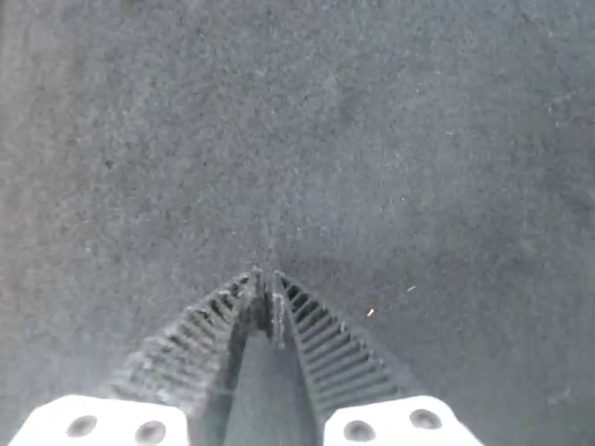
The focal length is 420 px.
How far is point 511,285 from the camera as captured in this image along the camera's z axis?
0.14 meters

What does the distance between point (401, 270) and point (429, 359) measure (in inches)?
1.14

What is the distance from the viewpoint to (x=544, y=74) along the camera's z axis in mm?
142

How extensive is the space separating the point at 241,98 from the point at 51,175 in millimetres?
65

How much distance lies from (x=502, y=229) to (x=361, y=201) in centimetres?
4.7

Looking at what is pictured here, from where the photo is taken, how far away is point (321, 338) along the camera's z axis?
0.10 metres

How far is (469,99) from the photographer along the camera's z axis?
13.9 cm

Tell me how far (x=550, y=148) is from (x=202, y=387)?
129mm

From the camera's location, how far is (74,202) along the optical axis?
13.4 cm

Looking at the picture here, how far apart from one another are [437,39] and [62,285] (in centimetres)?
14.4

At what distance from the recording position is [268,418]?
0.427 ft

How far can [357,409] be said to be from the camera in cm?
7.5

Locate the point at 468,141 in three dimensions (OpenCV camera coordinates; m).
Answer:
(0.057, -0.024, 0.138)

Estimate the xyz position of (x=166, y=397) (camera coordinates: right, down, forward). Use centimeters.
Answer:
(-2.4, 3.4, 8.0)

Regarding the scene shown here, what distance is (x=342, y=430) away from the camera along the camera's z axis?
0.07m

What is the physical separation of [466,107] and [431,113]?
0.45 inches

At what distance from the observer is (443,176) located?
13.8 centimetres

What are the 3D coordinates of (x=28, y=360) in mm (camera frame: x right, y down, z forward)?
(-81, 44, 130)
